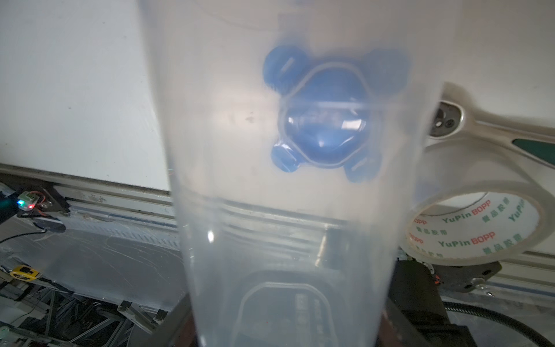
Which way, and how far, should the hand shift sideways to be centered on the tape roll at pixel (474,225)? Report lengths in millimetres. right by 168
Is the gripper going to be short of the tape roll at pixel (474,225) even after moving 46 mm in the direction it points? Yes
